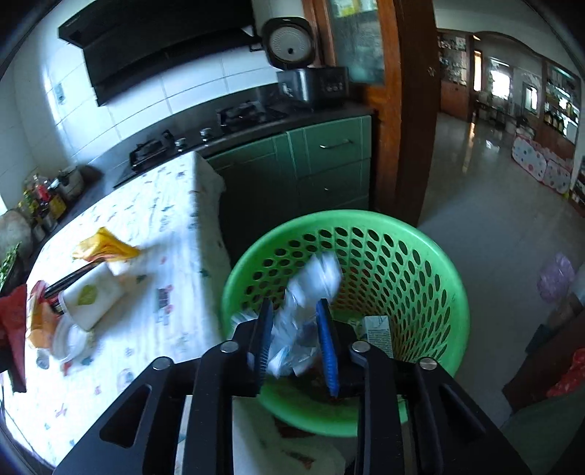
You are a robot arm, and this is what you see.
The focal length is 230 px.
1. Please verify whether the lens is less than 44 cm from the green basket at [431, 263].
Yes.
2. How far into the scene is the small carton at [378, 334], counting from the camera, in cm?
31.0 cm.
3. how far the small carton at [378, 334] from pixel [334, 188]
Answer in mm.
797 mm.
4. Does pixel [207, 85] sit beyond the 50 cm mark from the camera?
Yes.
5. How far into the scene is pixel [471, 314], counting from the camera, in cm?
83.6 cm.
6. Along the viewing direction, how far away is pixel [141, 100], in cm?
78.5 cm.
